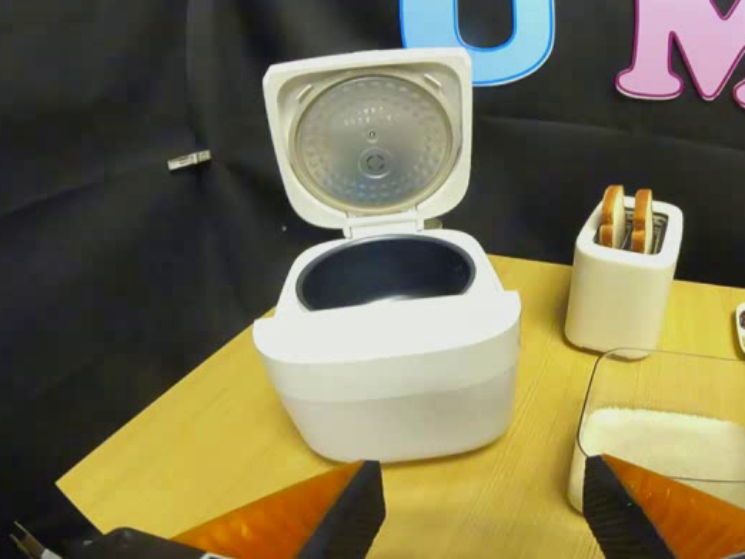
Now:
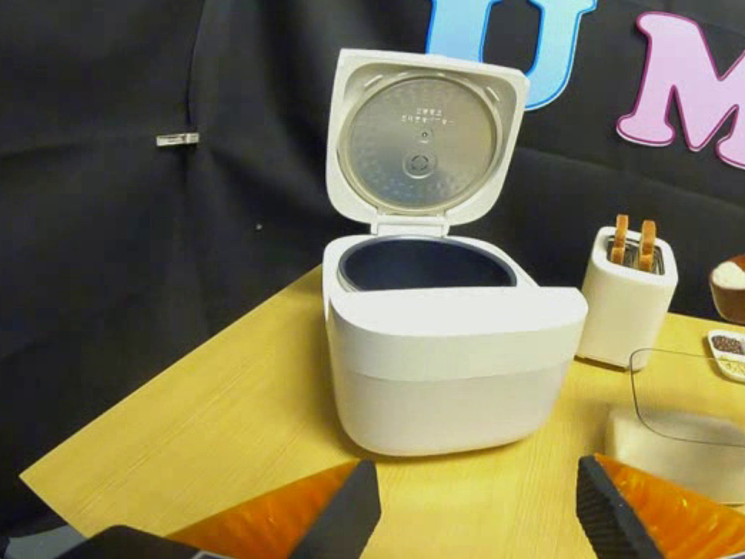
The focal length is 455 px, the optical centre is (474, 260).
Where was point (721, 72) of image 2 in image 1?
[724, 10]
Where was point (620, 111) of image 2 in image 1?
[617, 67]
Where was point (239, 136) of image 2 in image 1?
[249, 145]
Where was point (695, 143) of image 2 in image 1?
[708, 91]
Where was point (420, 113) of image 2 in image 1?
[361, 113]
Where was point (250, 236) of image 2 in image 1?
[277, 238]
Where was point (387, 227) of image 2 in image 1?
[358, 229]
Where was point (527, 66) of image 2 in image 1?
[505, 34]
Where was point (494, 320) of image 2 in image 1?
[411, 341]
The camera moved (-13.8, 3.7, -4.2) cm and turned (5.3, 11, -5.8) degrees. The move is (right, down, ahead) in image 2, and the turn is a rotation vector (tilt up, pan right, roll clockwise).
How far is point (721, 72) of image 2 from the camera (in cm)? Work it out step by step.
Match in image 1: (724, 10)
Lens distortion: too large to triangulate
Depth by eye: about 69.4 cm
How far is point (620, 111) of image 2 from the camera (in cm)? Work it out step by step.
Match in image 1: (617, 67)
Lens distortion: too large to triangulate
Depth by eye: about 77.0 cm
